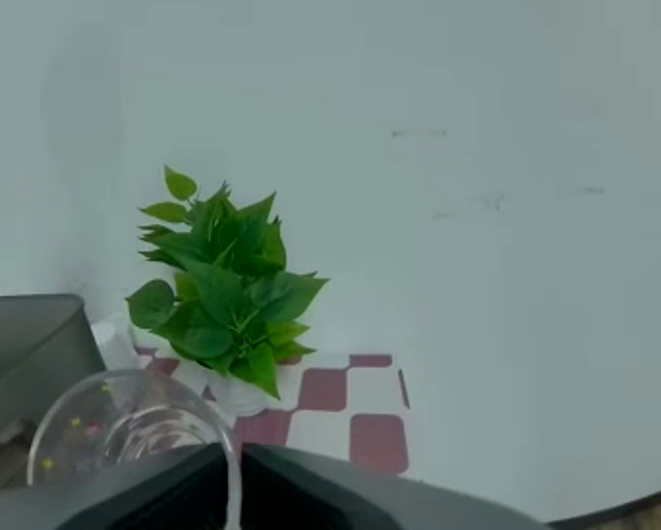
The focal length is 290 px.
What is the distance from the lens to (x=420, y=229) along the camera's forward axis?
15.71 inches

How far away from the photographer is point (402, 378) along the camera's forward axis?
0.415m

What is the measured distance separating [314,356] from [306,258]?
16.6 centimetres

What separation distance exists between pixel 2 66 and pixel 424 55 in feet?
2.339

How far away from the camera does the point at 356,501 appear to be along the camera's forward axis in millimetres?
62

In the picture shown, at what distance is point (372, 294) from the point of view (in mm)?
433

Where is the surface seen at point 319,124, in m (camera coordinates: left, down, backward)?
(0.007, -0.173, -0.354)

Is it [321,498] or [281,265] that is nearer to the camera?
[321,498]

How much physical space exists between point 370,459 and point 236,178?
38.3cm

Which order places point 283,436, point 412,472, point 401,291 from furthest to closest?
point 401,291
point 283,436
point 412,472

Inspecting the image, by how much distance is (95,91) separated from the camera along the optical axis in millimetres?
319

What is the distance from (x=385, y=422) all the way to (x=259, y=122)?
0.404 meters

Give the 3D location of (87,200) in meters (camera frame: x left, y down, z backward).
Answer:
(0.397, -0.125, -0.377)

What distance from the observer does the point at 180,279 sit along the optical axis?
9.81 inches

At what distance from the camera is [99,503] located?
1.57 inches

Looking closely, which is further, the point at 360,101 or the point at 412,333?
the point at 412,333

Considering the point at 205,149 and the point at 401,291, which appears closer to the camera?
the point at 205,149

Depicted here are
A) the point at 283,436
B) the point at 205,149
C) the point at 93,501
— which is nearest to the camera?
the point at 93,501

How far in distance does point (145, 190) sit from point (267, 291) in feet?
0.858

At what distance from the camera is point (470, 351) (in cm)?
45.7

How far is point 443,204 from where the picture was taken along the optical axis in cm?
38.7

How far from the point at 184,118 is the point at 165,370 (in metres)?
0.405

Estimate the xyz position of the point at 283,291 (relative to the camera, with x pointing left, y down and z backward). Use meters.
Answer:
(0.049, 0.027, -0.307)
